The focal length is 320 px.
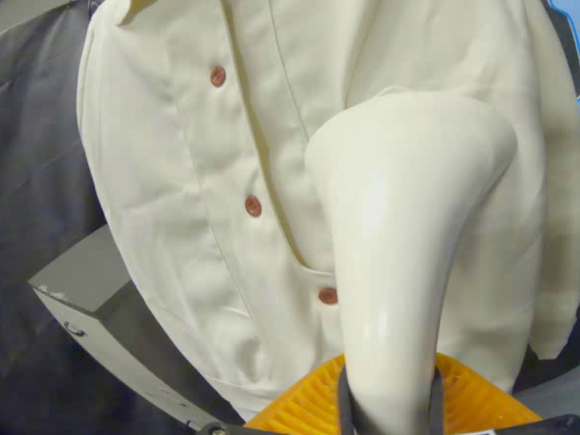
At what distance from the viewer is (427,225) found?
0.348 feet

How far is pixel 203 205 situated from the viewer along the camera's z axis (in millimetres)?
241

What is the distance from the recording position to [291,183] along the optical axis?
19.8 centimetres

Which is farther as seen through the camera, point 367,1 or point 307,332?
point 307,332

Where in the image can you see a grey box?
[93, 299]

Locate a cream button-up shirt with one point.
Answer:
(308, 103)

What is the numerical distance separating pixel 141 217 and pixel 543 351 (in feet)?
1.349

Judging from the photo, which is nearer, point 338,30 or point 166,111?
point 338,30

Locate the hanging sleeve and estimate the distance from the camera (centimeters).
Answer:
[557, 250], 17.0 centimeters

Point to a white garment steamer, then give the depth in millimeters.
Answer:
(396,250), 106 millimeters

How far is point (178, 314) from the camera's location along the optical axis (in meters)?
0.323

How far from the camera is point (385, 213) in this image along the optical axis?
111 millimetres

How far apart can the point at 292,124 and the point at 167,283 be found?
224 millimetres

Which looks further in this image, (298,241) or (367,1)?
(298,241)

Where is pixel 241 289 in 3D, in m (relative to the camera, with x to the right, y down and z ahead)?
(-0.042, 0.066, 0.258)

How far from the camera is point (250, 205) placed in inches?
8.55

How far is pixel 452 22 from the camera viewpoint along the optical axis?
0.127 meters

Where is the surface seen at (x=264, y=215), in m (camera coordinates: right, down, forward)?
(-0.018, -0.002, 0.214)

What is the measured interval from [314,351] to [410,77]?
0.242 meters

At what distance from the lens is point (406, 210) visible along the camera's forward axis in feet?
0.356

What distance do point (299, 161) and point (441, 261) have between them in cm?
11.3
